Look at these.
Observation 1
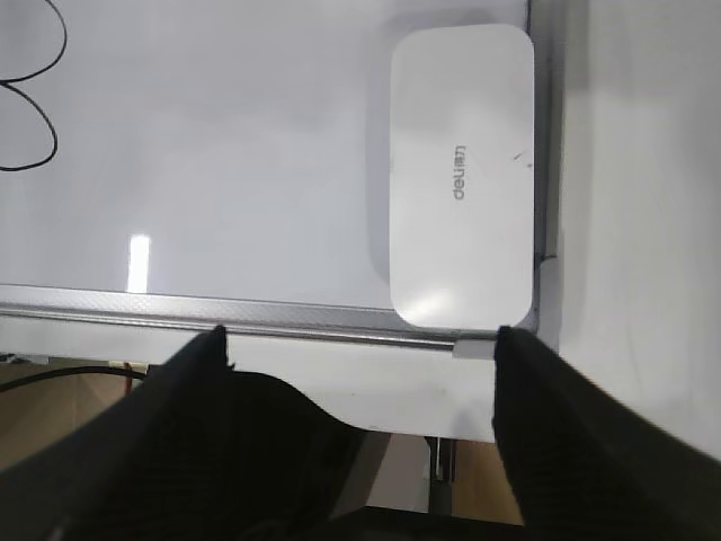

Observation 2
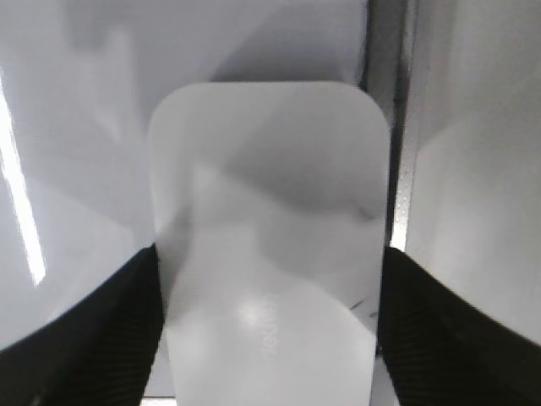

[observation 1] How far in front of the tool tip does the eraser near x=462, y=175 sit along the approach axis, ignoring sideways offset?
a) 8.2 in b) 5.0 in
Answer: b) 5.0 in
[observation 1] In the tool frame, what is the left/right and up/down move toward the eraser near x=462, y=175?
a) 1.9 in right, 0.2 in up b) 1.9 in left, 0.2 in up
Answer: a) 1.9 in right, 0.2 in up
